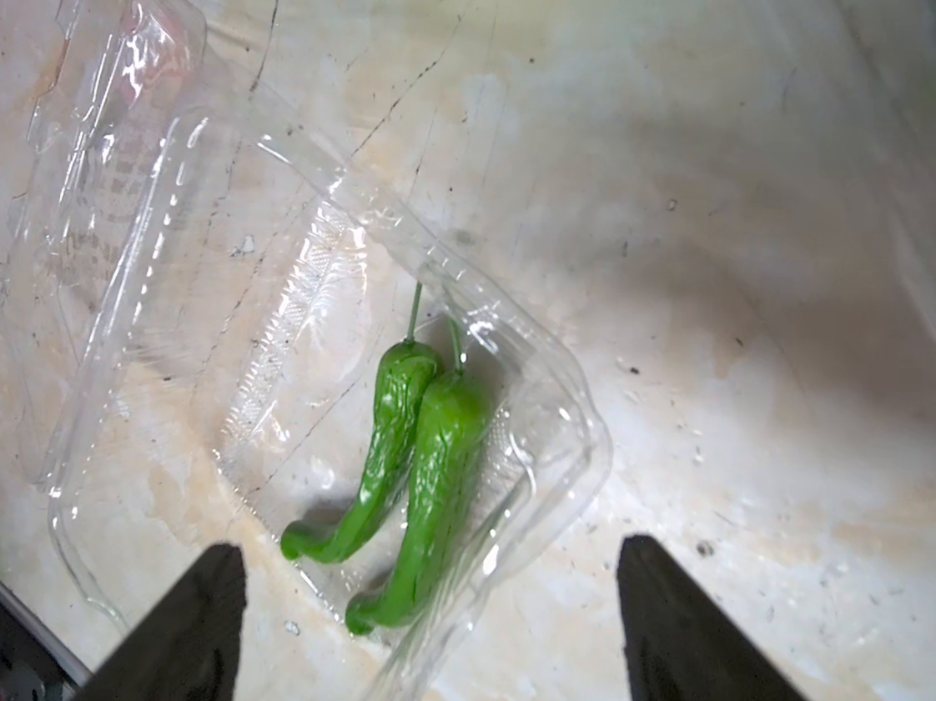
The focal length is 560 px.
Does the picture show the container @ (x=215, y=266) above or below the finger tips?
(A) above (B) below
(A) above
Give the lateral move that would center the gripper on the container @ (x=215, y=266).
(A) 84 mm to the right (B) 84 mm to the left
(B) 84 mm to the left
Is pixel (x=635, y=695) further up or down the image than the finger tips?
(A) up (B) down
(B) down
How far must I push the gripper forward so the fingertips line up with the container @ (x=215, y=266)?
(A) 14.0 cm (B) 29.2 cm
(A) 14.0 cm
